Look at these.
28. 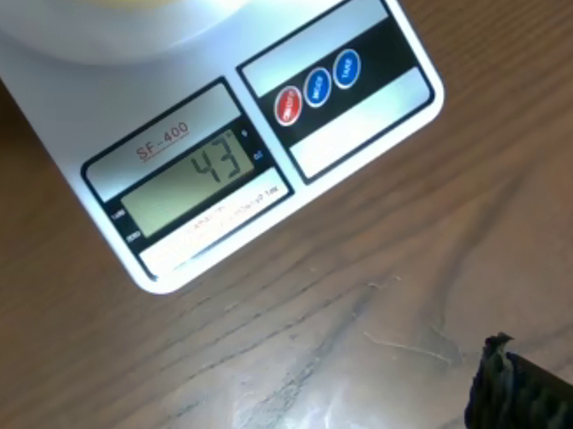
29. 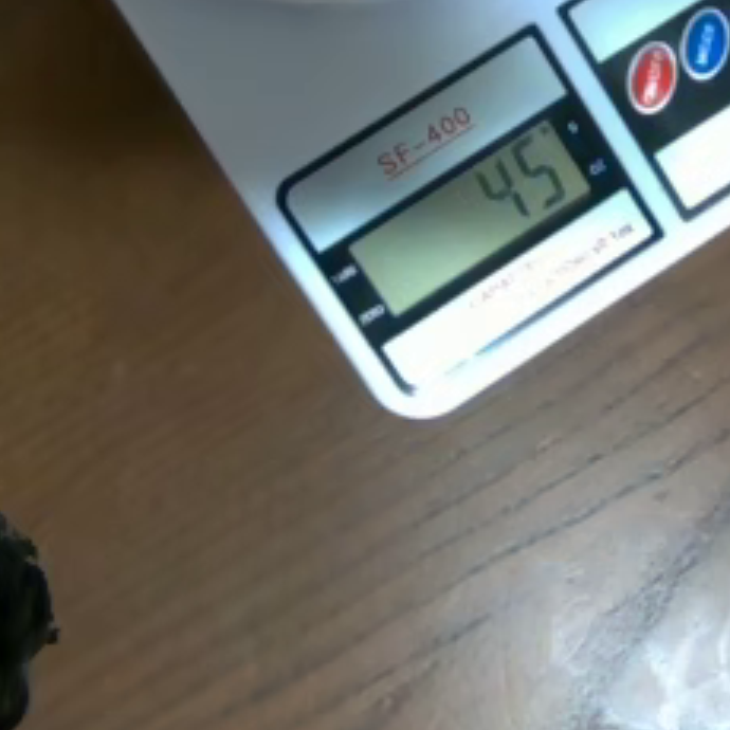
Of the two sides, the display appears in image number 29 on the right.
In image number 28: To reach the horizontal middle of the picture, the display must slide right.
